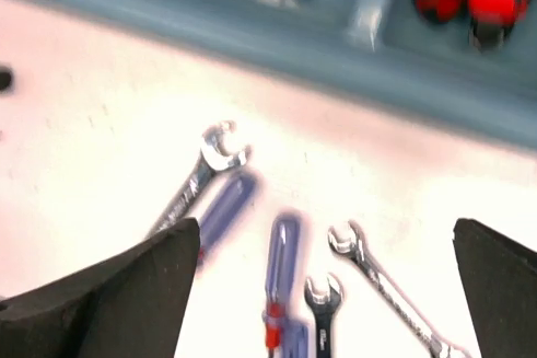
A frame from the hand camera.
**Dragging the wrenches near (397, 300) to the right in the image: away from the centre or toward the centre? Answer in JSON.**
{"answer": "away from the centre"}

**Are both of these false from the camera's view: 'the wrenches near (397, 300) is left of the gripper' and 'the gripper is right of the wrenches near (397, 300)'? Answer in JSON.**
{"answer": "yes"}

